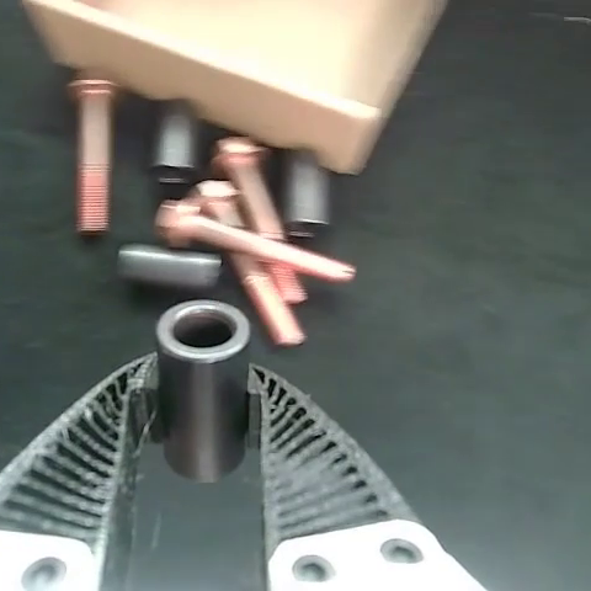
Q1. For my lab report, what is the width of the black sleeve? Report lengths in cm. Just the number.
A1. 2

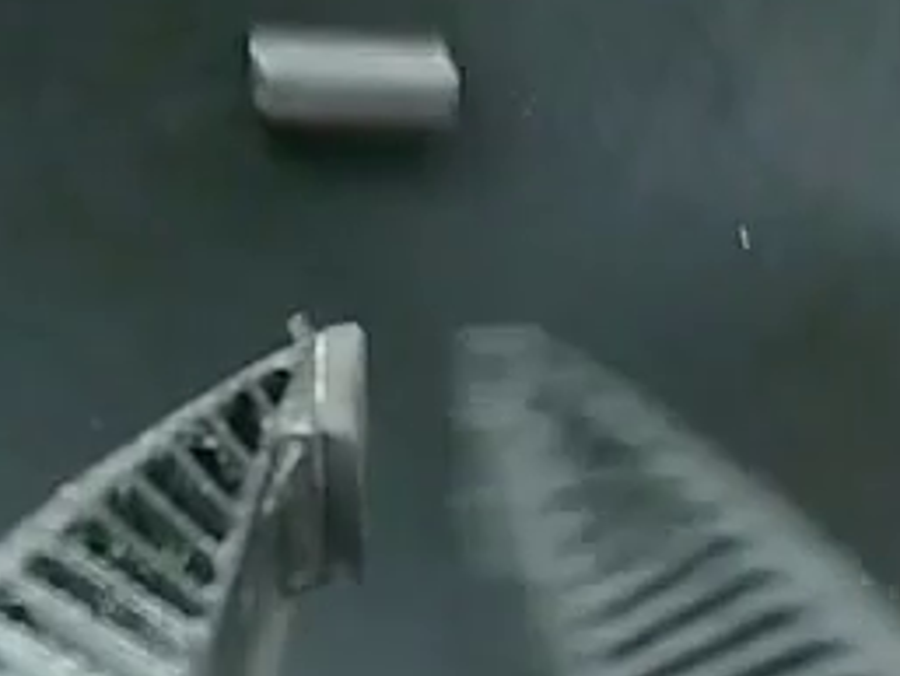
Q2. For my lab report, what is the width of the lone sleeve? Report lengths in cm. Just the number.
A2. 2

